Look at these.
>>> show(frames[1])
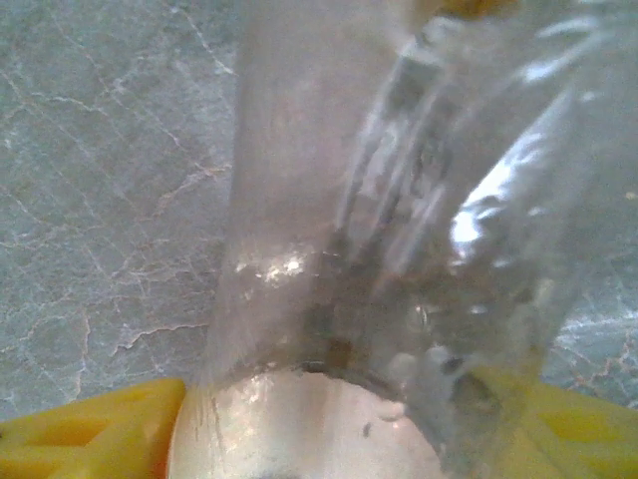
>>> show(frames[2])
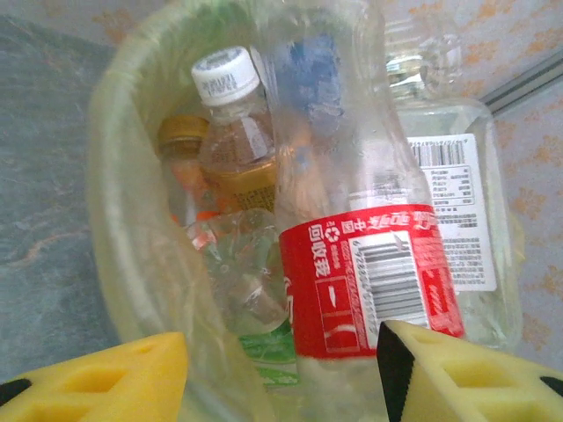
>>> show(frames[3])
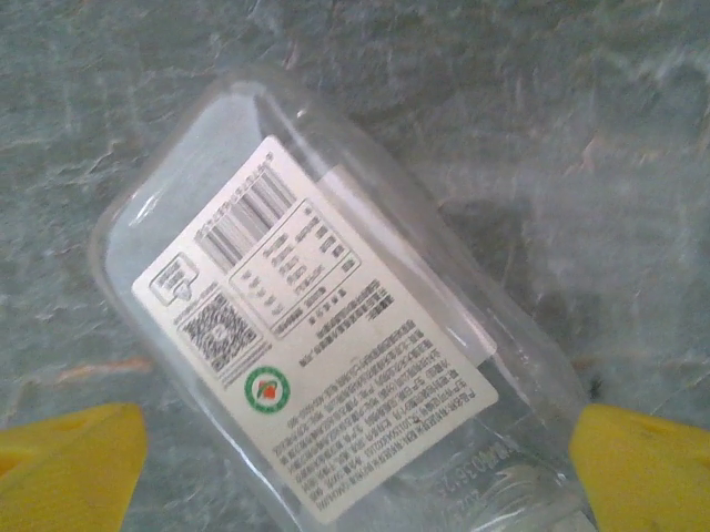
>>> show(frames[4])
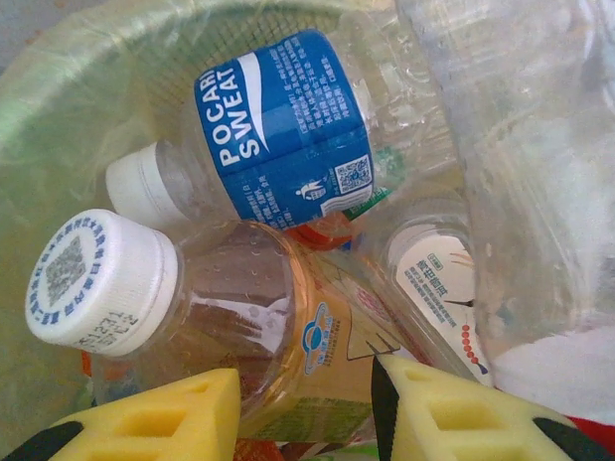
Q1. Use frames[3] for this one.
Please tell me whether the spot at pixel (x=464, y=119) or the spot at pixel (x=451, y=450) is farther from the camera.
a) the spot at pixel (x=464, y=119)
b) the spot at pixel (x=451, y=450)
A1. a

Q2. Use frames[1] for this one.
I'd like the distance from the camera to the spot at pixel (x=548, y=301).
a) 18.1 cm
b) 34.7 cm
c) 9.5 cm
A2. c

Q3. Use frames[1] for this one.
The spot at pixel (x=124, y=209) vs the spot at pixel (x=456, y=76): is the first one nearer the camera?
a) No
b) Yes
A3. a

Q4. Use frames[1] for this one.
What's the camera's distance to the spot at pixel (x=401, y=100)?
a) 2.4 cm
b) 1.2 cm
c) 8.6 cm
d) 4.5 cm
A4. c

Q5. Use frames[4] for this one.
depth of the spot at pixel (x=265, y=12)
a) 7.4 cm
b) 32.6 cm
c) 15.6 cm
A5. c

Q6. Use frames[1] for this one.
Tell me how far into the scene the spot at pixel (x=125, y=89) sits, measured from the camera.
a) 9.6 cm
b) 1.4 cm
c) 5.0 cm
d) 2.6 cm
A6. a

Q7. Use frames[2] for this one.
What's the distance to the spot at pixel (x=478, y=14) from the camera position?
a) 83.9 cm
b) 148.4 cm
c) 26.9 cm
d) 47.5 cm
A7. d

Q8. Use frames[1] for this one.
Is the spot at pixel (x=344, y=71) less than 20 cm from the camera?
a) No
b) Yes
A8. b

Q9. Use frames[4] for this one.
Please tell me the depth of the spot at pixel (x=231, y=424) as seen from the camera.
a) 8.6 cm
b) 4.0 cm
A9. a

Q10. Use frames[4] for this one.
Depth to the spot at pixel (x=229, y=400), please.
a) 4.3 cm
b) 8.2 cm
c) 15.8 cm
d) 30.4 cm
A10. b

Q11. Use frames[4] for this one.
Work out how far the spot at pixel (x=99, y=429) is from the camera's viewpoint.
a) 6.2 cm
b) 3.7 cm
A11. a

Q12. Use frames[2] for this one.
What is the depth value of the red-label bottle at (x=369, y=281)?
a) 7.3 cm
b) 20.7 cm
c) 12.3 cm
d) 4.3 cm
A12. c

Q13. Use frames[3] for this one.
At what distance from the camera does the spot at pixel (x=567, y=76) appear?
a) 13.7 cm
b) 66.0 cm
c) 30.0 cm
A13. a

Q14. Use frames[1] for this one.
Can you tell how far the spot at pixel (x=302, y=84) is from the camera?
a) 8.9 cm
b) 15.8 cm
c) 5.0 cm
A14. a

